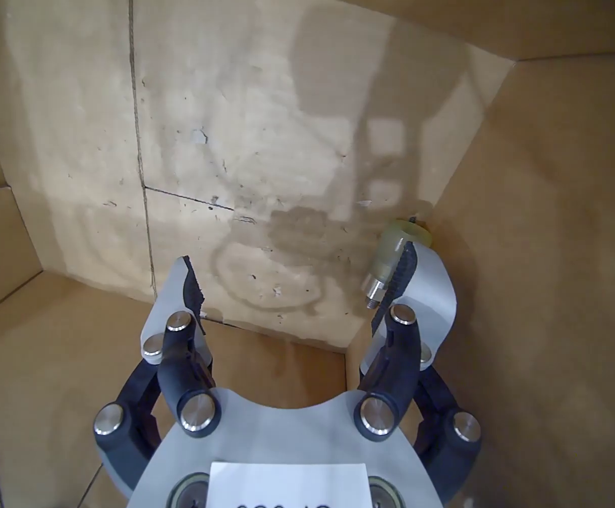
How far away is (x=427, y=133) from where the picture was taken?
0.422 metres

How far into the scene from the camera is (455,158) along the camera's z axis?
0.441m

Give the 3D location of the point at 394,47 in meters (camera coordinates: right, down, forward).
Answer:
(0.134, -0.320, 0.356)

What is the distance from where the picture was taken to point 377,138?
1.419 feet

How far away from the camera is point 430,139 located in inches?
16.81

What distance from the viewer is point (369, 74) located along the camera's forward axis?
1.250 feet

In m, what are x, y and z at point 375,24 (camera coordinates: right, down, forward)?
(0.101, -0.346, 0.343)

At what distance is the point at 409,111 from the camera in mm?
406

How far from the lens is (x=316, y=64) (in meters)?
0.378

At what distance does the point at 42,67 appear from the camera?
394 mm

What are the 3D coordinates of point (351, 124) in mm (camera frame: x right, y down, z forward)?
(74, -228, 425)

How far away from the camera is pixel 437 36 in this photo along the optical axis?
34.3 centimetres

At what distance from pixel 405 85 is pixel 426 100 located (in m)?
0.043
